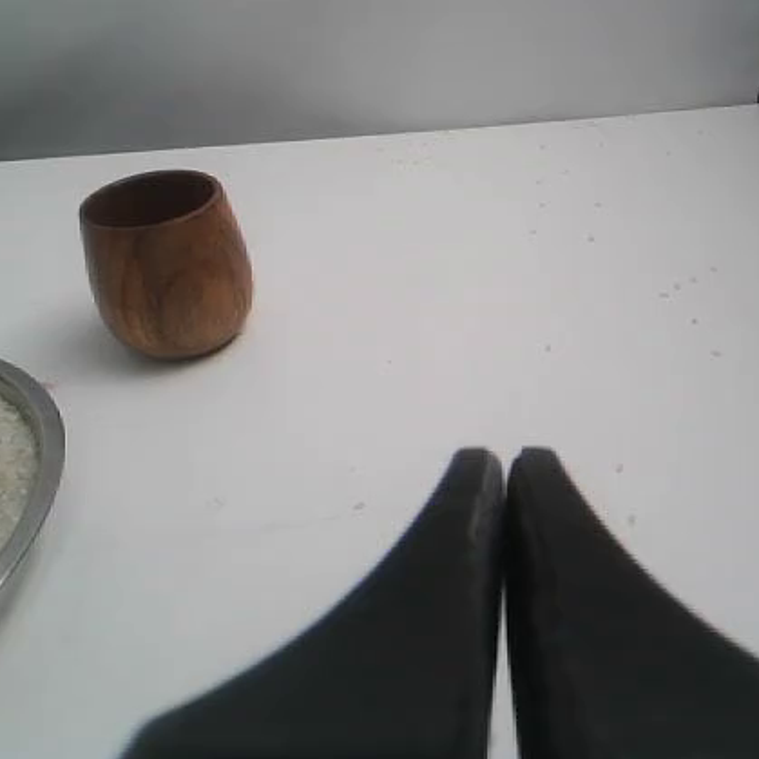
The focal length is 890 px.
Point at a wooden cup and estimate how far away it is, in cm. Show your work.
Position in the image: (163, 265)
Endpoints: (145, 172), (191, 359)
Apparent size = √((191 - 145)² + (359 - 172)²) = 193 px
Physical size ≈ 9.8 cm
Depth = focal length × physical size / apparent size = 890 × 9.8 / 193 = 45.2 cm
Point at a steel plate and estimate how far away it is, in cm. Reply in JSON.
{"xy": [28, 511], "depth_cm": 32.5}
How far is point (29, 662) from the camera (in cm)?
31.2
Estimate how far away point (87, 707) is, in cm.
29.7
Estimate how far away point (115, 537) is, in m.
0.358
